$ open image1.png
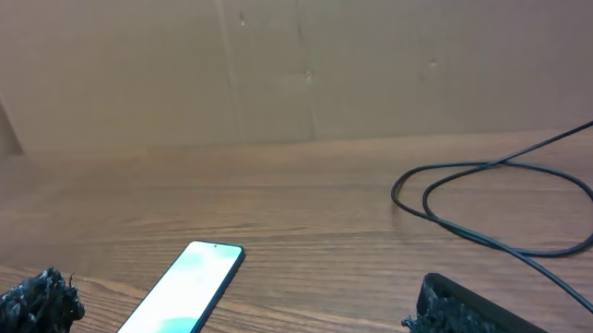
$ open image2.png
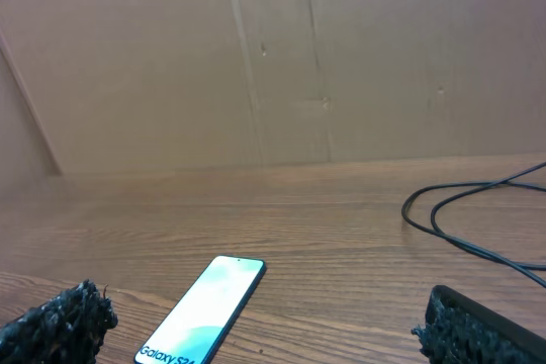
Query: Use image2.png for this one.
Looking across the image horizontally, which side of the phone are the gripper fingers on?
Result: right
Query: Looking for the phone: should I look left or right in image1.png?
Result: left
